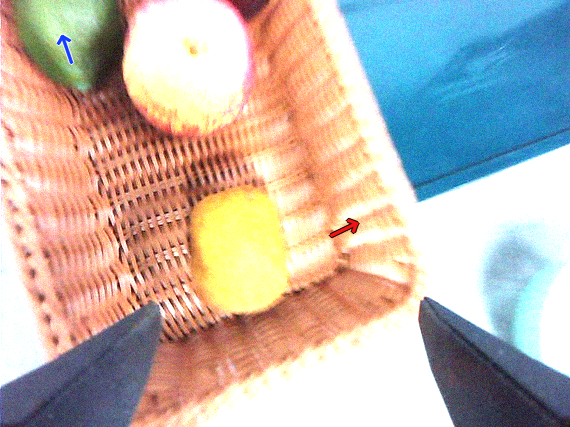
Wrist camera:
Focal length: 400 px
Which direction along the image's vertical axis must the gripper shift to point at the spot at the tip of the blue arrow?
up
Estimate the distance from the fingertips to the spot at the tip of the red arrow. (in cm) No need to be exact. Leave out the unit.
14
